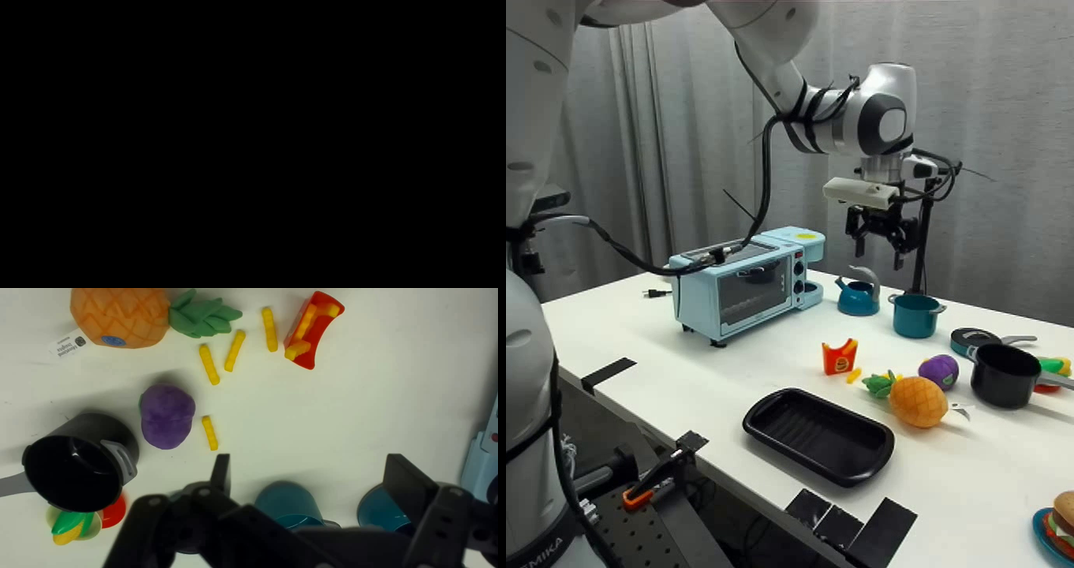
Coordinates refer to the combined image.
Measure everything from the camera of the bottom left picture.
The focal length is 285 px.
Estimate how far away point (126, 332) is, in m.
0.289
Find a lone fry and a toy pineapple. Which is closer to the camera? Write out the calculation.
Lone fry: at (210, 433), depth ≈ 42.1 cm
Toy pineapple: at (121, 315), depth ≈ 27.9 cm
Depths: 27.9 < 42.1
Closer: toy pineapple
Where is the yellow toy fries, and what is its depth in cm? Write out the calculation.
Location: (235, 351)
Endpoints: (226, 371), (242, 330)
Span in the image = √((242 - 226)² + (371 - 330)²) = 44 px
True span ≈ 5.6 cm
Distance from the camera = focal length × true span / span in the image = 285 × 5.6 / 44 = 36.3 cm
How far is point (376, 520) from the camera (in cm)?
46.6
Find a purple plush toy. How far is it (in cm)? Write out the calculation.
Location: (166, 416)
Endpoints: (167, 384), (167, 449)
Span in the image = 449 - 384 = 65 px
True span ≈ 8.4 cm
Distance from the camera = focal length × true span / span in the image = 285 × 8.4 / 65 = 36.8 cm
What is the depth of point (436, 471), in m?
0.489
